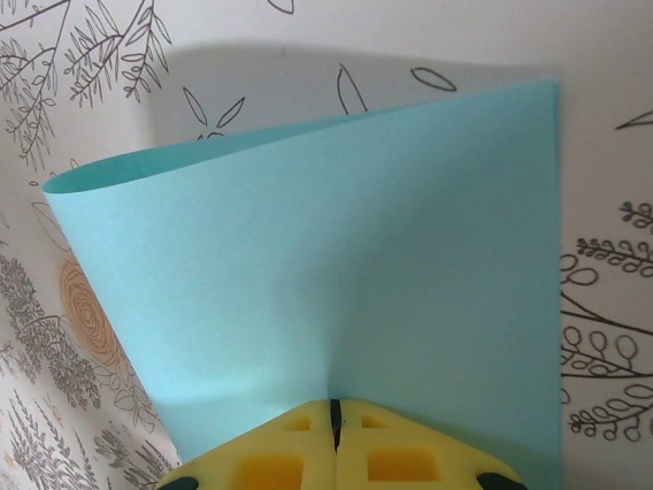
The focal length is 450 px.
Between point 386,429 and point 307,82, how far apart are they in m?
0.060

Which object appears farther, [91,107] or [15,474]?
[15,474]

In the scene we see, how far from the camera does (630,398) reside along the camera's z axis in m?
0.059

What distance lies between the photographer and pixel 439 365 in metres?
0.075

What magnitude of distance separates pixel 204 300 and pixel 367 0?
0.066 m

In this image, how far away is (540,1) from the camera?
53 mm

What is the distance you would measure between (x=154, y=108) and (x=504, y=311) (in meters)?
0.086

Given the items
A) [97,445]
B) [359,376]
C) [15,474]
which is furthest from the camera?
[15,474]

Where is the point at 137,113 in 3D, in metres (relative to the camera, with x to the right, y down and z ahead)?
(-0.045, -0.031, 0.108)

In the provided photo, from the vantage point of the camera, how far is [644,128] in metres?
0.050

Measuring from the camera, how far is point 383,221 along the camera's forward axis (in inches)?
2.81

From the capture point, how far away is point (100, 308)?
151mm

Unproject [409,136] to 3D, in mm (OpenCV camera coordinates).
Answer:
(12, -16, 64)

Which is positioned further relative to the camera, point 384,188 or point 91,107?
point 91,107

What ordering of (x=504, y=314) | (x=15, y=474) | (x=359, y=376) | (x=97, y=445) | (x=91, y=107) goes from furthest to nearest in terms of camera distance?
(x=15, y=474) > (x=97, y=445) > (x=91, y=107) > (x=359, y=376) > (x=504, y=314)

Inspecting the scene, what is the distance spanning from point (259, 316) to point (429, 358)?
0.035 metres

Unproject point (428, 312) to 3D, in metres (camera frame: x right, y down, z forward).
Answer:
(0.017, 0.011, 0.073)

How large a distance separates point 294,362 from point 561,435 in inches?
1.95

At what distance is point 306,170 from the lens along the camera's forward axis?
75 mm

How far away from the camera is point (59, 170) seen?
0.141 meters

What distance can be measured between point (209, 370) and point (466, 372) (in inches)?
2.42

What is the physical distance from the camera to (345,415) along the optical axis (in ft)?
0.266

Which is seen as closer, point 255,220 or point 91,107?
point 255,220
